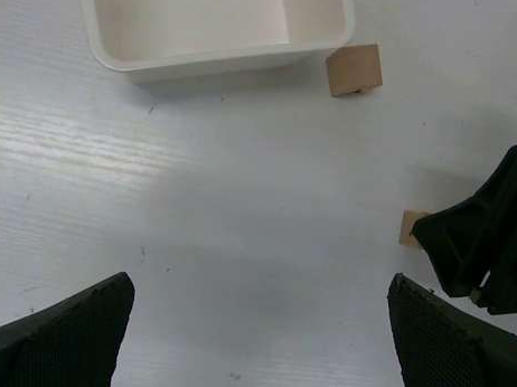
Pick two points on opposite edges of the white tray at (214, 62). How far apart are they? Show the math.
Physical size: about 14.1 cm
Opposite edges: (85, 21), (354, 21)
Apparent size = 354 - 85 = 269 px
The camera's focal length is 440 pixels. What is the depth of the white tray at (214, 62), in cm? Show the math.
Depth = focal length * physical size / apparent size = 440 * 14.1 / 269 = 23.1 cm
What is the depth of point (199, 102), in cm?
31.8
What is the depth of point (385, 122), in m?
0.356
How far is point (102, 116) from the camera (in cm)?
30.3
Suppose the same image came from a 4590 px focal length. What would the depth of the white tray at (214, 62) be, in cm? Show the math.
Depth = focal length * physical size / apparent size = 4590 * 14.1 / 269 = 240.6 cm
